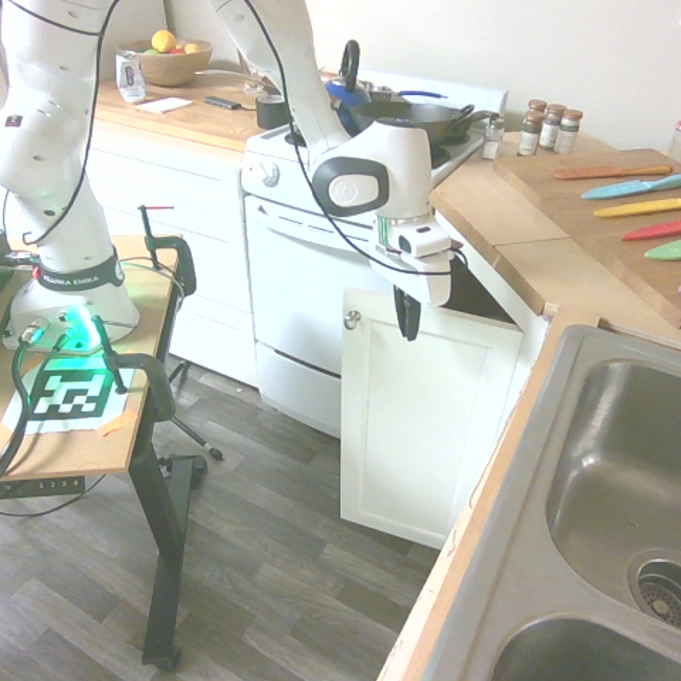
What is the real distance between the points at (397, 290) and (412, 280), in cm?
7.5
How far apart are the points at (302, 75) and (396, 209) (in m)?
0.227
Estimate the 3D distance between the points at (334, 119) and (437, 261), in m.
0.273
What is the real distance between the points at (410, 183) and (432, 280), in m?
0.140
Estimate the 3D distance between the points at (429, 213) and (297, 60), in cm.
27.4
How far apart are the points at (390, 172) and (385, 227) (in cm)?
8.7
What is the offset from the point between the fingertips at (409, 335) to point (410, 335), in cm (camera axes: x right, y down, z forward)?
0.1, 0.0, -1.1
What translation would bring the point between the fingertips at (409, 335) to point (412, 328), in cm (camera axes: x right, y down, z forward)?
0.3, -1.2, -2.0
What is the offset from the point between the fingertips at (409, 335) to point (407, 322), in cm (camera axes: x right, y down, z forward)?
-0.5, -2.1, -3.2
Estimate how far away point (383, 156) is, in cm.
77.1
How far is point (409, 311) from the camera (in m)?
0.911
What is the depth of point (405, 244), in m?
0.809
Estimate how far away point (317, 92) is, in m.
0.815
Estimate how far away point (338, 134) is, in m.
0.858
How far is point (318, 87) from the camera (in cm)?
81.4
